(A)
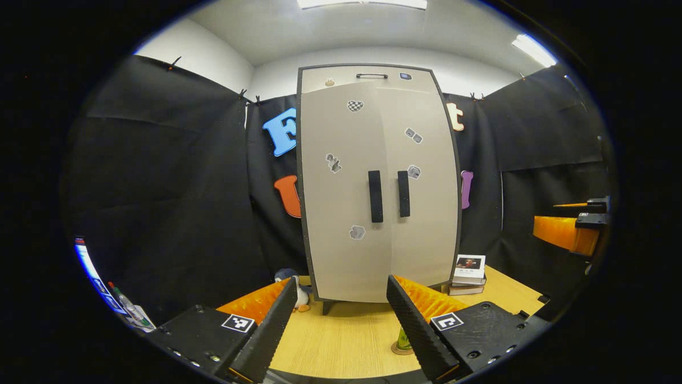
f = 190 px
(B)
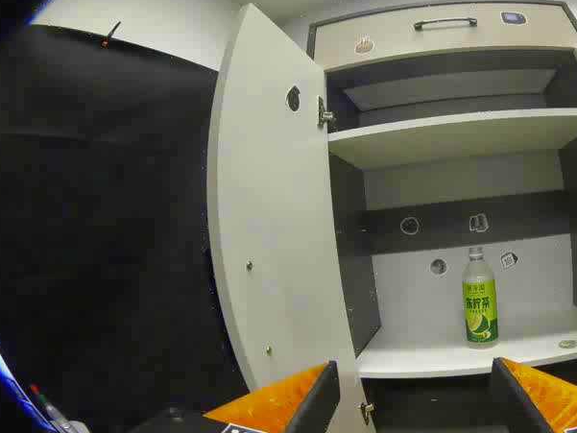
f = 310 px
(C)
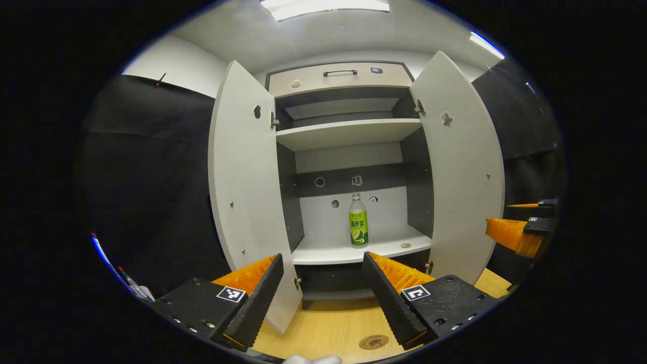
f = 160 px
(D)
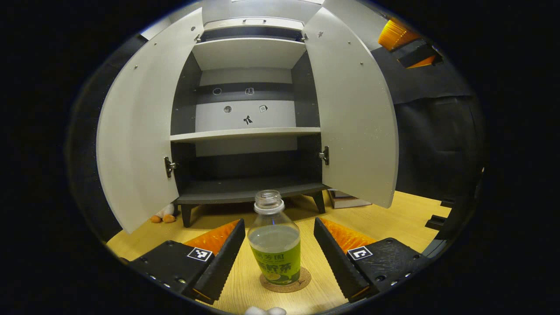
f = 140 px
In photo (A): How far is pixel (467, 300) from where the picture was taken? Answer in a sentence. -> The camera's distance to pixel (467, 300) comes out to 49.9 cm.
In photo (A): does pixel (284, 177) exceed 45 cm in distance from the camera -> Yes.
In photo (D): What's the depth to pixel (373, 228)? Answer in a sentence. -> The depth of pixel (373, 228) is 30.5 cm.
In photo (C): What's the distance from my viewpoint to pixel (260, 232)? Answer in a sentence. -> In camera coordinates, pixel (260, 232) has a depth of 31.4 cm.
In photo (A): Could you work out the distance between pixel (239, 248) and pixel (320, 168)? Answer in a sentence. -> As the crow flies, pixel (239, 248) to pixel (320, 168) is 79.6 cm.
